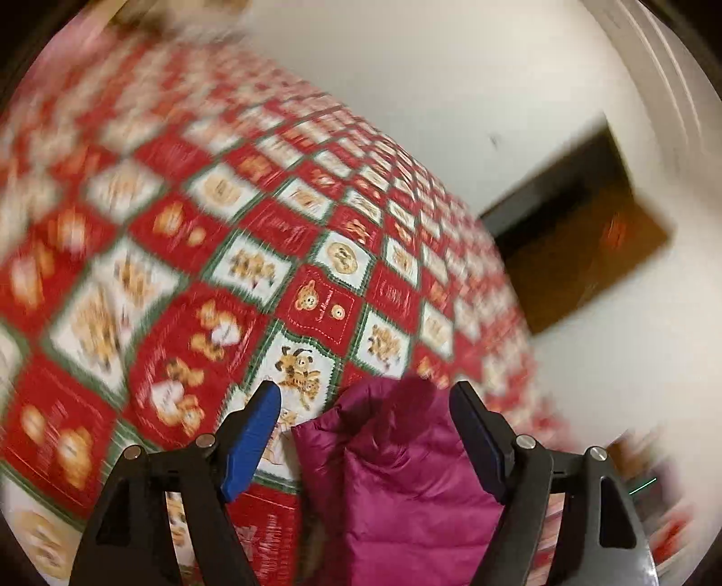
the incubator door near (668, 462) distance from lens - Incubator door not found
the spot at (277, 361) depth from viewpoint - 26.7 cm
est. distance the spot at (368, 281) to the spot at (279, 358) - 20.6 cm
